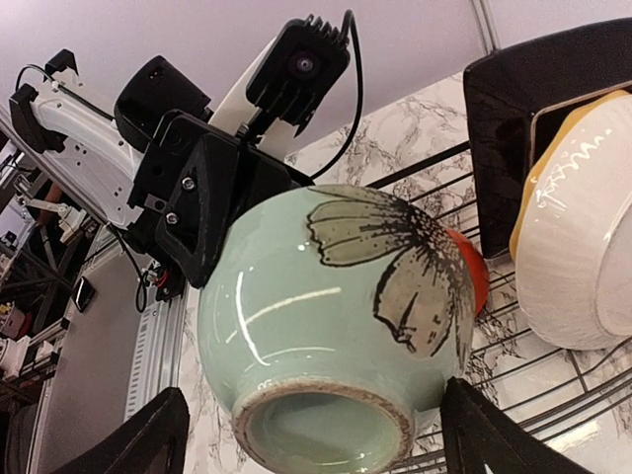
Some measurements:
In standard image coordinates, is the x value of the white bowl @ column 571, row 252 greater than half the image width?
Yes
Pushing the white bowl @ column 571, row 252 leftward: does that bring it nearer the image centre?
Yes
